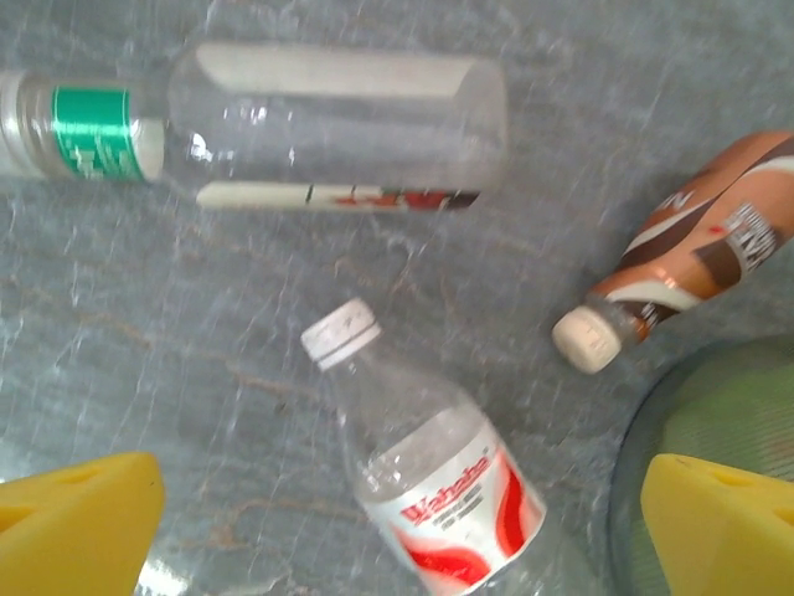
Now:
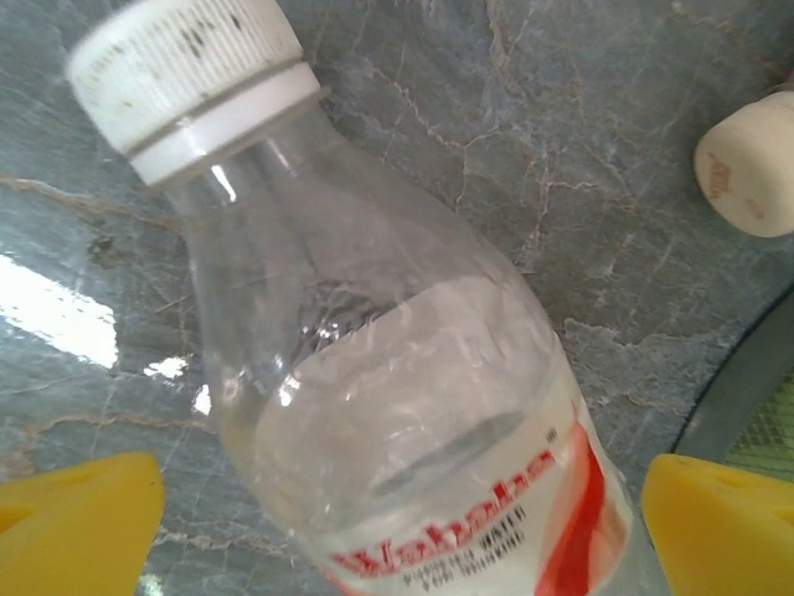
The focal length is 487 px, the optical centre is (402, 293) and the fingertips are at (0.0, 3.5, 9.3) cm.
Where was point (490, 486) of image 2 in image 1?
[463, 470]
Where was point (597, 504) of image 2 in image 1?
[519, 492]
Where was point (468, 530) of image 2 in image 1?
[457, 492]
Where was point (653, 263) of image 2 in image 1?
[552, 396]
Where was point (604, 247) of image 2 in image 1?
[522, 390]
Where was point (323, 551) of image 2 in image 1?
[397, 510]
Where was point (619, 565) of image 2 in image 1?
[540, 527]
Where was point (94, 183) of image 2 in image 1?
[280, 378]
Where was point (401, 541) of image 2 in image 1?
[430, 498]
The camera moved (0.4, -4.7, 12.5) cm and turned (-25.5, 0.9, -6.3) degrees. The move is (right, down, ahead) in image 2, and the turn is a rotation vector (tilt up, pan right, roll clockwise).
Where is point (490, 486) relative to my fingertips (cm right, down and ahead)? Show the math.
Same point in image 1: (463, 470)
Lens distortion: small
With the camera's turn undone = (463, 470) rotated by (25.5, -0.9, 6.3) degrees = (445, 251)
Parallax in y = 251 - 486 = -235 px
Pixels from centre = 251 - 293 = -42 px
Depth = (focal length * move down - pixels from centre * move ahead) / parallax = (487 * (-4.7) - (-42) * 12.5) / (-235) = (-2288.9 - (-525)) / (-235) = -1763.9 / (-235) = 7.5 cm
Right of the camera = (x - centre x) * depth / focal length = (490 - 402) * 7.5 / 487 = 1.4 cm
Down from the camera = (y - centre y) * depth / focal length = (486 - 293) * 7.5 / 487 = 3.0 cm
From the fingertips = (right, down, depth) - fingertips = (1.4, 3.0, 7.5) - (0.0, 3.5, 9.3) = (1.4, -0.5, -1.8) cm
Between the fingers? maybe
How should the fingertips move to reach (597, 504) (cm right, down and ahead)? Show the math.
Same point in image 1: (519, 492)
Lens distortion: small
With the camera's turn undone = (519, 492) rotated by (25.5, -0.9, 6.3) degrees = (493, 275)
Parallax in y = 275 - 504 = -229 px
Pixels from centre = 275 - 293 = -18 px
Depth = (focal length * move down - pixels from centre * move ahead) / parallax = (487 * (-4.7) - (-18) * 12.5) / (-229) = (-2288.9 - (-225)) / (-229) = -2063.9 / (-229) = 9.0 cm
Right of the camera = (x - centre x) * depth / focal length = (597 - 402) * 9.0 / 487 = 3.6 cm
Down from the camera = (y - centre y) * depth / focal length = (504 - 293) * 9.0 / 487 = 3.9 cm
From the fingertips = (right, down, depth) - fingertips = (3.6, 3.9, 9.0) - (0.0, 3.5, 9.3) = (3.6, 0.4, -0.3) cm
Between the fingers? maybe
